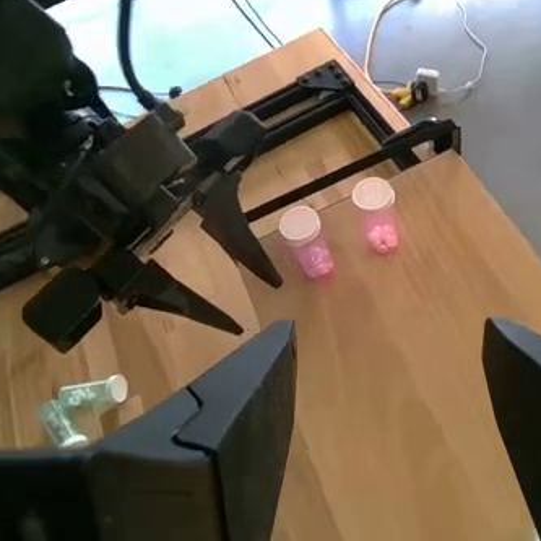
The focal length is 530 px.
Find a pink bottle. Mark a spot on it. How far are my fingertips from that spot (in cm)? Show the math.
Where the fingertips would meet: pixel (398, 339), depth: about 10.9 cm
Pink bottle: pixel (299, 221), depth: about 35.5 cm
Forward = object depth - fingertip depth = 35.5 - 10.9 = 24.6 cm
Right of the fingertips: about -4.3 cm
Down from the fingertips: about -3.7 cm
Total distance = sqrt(forward^2 + right^2 + down^2) = sqrt(24.6^2 + (-4.3)^2 + (-3.7)^2) = 25.2 cm
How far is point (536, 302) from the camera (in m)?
0.345
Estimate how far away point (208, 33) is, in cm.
233.8
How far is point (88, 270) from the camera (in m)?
0.295
